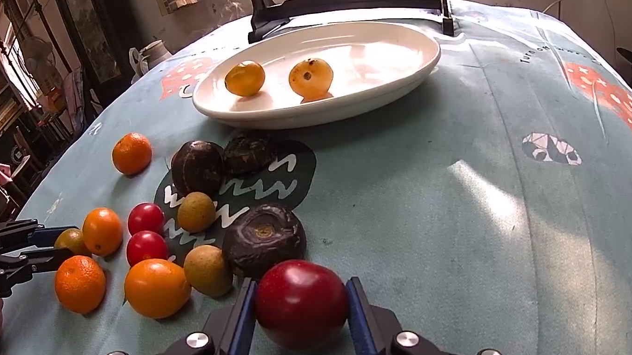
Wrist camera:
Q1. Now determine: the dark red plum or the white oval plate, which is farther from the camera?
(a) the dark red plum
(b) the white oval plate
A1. b

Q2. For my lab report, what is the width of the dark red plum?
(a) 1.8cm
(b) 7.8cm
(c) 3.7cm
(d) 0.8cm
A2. c

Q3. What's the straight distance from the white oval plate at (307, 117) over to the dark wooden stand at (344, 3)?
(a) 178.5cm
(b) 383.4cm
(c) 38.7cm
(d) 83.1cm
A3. c

